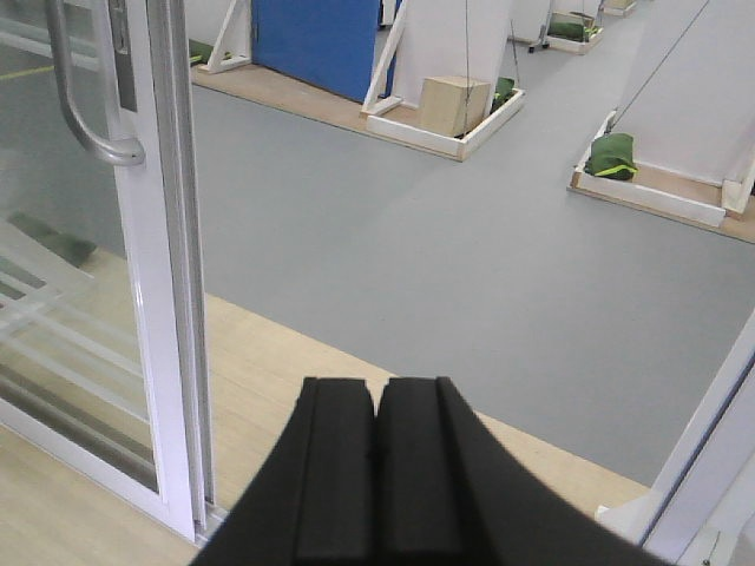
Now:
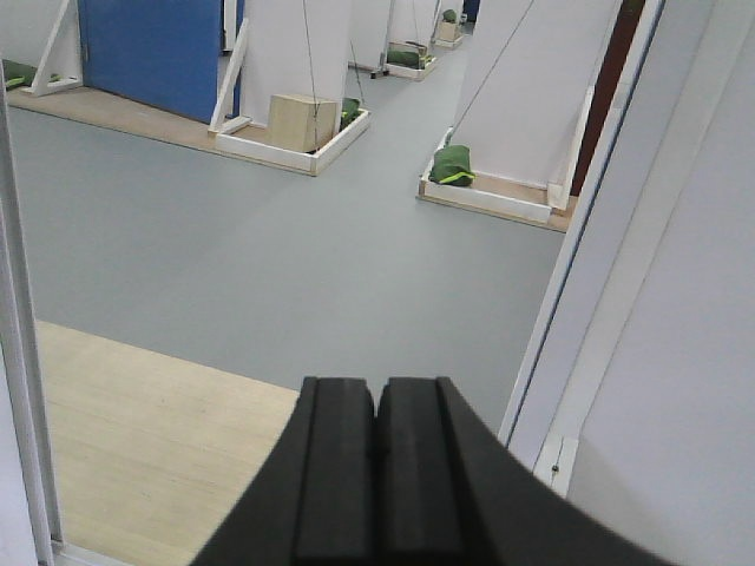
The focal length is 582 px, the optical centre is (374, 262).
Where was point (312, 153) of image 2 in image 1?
[460, 138]
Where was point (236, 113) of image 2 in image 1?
[388, 93]
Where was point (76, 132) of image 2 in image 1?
[243, 110]
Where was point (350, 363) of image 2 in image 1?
[484, 366]
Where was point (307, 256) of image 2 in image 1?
[447, 247]
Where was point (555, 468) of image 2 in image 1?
[705, 562]
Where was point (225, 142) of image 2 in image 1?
[376, 123]
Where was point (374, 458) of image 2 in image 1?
on the gripper
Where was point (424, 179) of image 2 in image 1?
[578, 171]
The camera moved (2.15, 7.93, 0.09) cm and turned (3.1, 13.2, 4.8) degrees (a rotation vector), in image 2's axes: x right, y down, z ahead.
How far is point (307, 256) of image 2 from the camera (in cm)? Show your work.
In image 1: (447, 247)
Lens distortion: small
Without the rotation = (447, 247) rotated by (-3.1, -13.2, -4.8) degrees = (312, 278)
Disparity in y = 278 - 256 = 22 px
Pixels from centre = 278 - 262 = 16 px
Depth = (focal length * move down - pixels from centre * move ahead) / disparity = (582 * 7.93 - 16 * 0.09) / 22 = (4615.26 - 1.44) / 22 = 4613.82 / 22 = 209.7 cm
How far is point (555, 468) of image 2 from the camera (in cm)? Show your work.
In image 1: (705, 562)
Lens distortion: small
Without the rotation = (705, 562) rotated by (-3.1, -13.2, -4.8) degrees = (574, 549)
Disparity in y = 549 - 468 = 81 px
Pixels from centre = 549 - 262 = 287 px
Depth = (focal length * move down - pixels from centre * move ahead) / disparity = (582 * 7.93 - 287 * 0.09) / 81 = (4615.26 - 25.83) / 81 = 4589.43 / 81 = 56.7 cm
